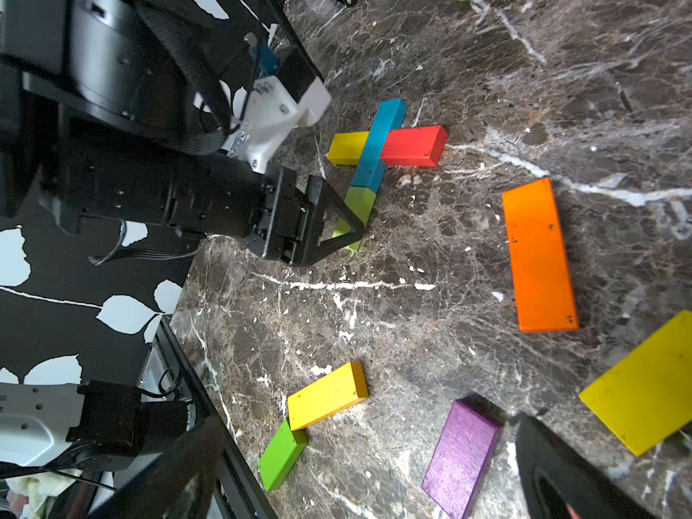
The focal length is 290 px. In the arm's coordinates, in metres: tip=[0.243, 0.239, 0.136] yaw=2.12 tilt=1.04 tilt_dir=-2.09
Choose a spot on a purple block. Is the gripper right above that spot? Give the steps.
Purple block: pixel (461, 455)
Spot straight below the gripper: (484, 418)
Offset right in the picture ≈ -0.017 m
Offset up in the picture ≈ -0.020 m
Picture right, in the arm's axes = (cos(yaw), sin(yaw)) = (cos(2.12), sin(2.12)) = (-0.522, 0.853)
Picture up, in the arm's axes = (-sin(yaw), cos(yaw)) = (-0.853, -0.522)
Move = offset right × picture right + offset up × picture up = -0.017 × (-0.522, 0.853) + (-0.020) × (-0.853, -0.522) = (0.026, -0.004) m
New position = tip + move = (0.243, 0.239) + (0.026, -0.004) = (0.269, 0.235) m
Distance to move = √(0.026² + (-0.004)²) = 0.026 m
Lined up (within 0.02 m)? 0.026 ≥ 0.02, so no
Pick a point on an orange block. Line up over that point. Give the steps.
Orange block: pixel (538, 256)
Spot straight below the gripper: (484, 418)
Offset right in the picture ≈ 0.047 m
Offset up in the picture ≈ 0.085 m
Picture right, in the arm's axes = (cos(yaw), sin(yaw)) = (cos(2.12), sin(2.12)) = (-0.522, 0.853)
Picture up, in the arm's axes = (-sin(yaw), cos(yaw)) = (-0.853, -0.522)
Move = offset right × picture right + offset up × picture up = 0.047 × (-0.522, 0.853) + 0.085 × (-0.853, -0.522) = (-0.097, -0.004) m
New position = tip + move = (0.243, 0.239) + (-0.097, -0.004) = (0.146, 0.235) m
Distance to move = √((-0.097)² + (-0.004)²) = 0.097 m
Already lined up (within 0.02 m)? 0.097 ≥ 0.02, so no
